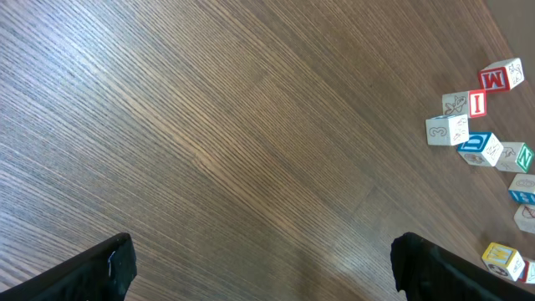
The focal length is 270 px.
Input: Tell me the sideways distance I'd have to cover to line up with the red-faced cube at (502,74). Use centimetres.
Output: 28.1 centimeters right.
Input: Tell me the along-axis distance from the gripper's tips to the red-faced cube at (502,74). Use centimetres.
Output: ~26.0 centimeters.
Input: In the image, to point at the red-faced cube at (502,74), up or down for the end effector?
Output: Up.
